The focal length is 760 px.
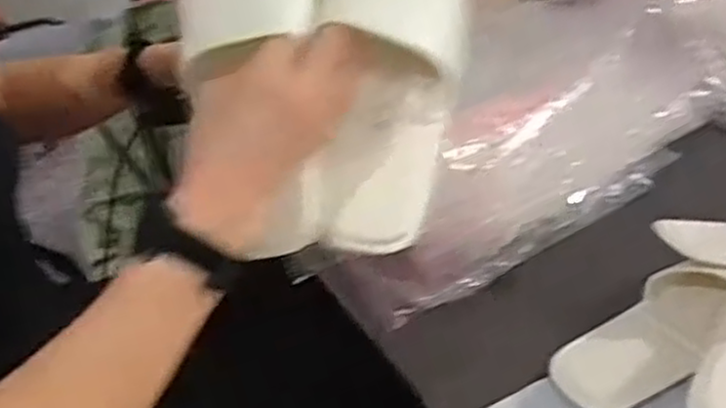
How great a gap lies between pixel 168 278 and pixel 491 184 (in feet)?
1.189

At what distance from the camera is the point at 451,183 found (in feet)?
2.436

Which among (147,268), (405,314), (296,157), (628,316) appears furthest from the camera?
(405,314)

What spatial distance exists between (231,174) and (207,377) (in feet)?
1.506

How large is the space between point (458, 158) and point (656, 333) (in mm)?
244

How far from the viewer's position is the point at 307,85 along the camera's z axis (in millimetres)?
523

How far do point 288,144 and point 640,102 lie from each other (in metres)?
0.450

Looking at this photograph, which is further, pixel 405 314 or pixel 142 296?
pixel 405 314

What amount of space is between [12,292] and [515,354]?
481mm

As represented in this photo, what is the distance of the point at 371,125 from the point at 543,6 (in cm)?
59.9

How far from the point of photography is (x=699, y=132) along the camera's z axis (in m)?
0.873

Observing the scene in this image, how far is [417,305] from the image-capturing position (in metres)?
0.738

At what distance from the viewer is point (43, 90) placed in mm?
888

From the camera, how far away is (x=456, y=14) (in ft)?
1.856

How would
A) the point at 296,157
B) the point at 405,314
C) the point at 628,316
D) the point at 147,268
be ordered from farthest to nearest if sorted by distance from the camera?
1. the point at 405,314
2. the point at 628,316
3. the point at 296,157
4. the point at 147,268

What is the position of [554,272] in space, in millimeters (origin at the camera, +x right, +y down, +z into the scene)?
(191, 68, 740)

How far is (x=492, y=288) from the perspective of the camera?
0.773 meters

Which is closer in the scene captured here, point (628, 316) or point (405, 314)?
point (628, 316)

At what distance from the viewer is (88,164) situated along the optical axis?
127.9cm

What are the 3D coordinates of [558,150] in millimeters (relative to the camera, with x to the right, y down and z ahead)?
(203, -55, 771)

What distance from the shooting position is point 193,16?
55.9 cm

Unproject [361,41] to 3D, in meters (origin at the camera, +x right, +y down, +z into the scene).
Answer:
(0.000, -0.112, 0.531)

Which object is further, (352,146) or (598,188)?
(598,188)
